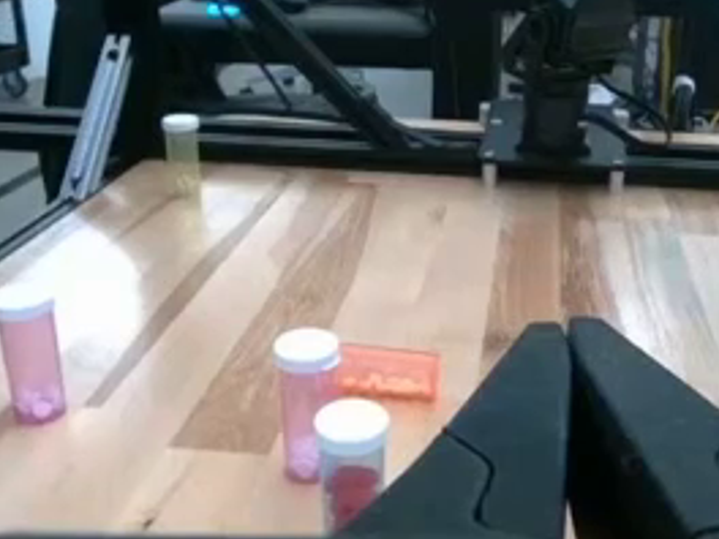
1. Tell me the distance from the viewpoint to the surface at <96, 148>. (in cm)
80.9
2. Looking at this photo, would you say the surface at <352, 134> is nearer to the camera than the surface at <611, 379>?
No
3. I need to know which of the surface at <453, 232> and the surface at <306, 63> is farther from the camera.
surface at <306, 63>
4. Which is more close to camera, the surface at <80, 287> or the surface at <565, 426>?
surface at <565, 426>
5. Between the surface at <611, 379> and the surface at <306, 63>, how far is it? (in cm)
73.7
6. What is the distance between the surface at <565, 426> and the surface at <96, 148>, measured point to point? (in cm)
78.2
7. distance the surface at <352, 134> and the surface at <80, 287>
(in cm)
33.2
